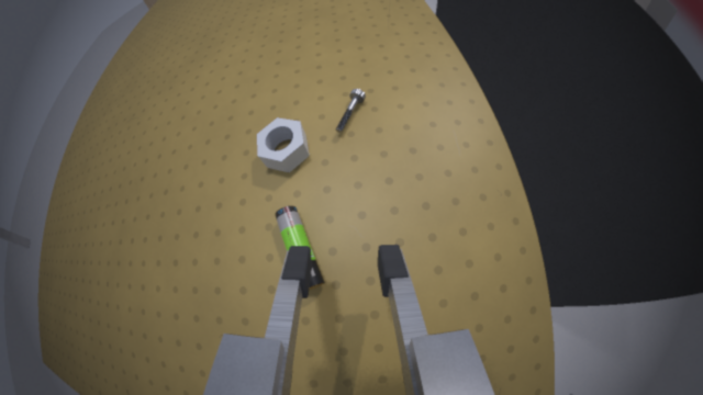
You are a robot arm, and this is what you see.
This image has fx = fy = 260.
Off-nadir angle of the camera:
21°
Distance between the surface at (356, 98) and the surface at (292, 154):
0.065 m
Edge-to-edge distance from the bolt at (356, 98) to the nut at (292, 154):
0.022 m
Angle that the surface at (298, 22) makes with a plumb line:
90°
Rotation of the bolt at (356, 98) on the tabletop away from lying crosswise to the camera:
67°
